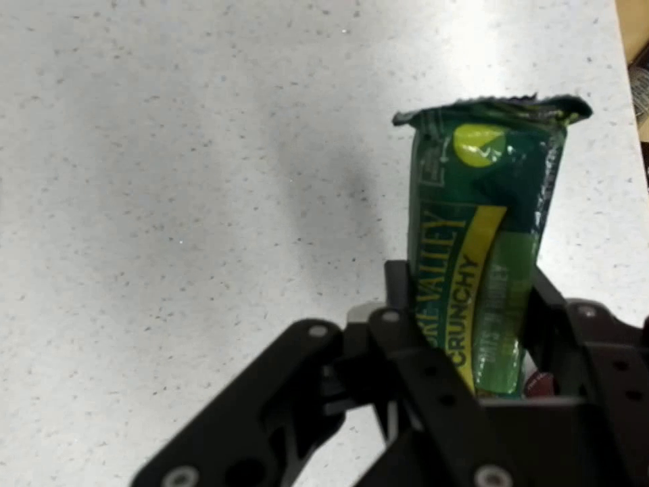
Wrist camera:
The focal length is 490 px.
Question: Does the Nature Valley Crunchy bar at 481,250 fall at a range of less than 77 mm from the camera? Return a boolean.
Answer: false

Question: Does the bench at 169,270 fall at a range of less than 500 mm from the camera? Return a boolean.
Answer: true

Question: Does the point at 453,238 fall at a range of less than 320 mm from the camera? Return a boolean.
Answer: true

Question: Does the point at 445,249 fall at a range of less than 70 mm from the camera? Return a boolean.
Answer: false

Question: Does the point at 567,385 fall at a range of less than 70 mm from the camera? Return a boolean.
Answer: false

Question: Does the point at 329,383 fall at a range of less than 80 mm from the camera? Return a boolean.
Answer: false

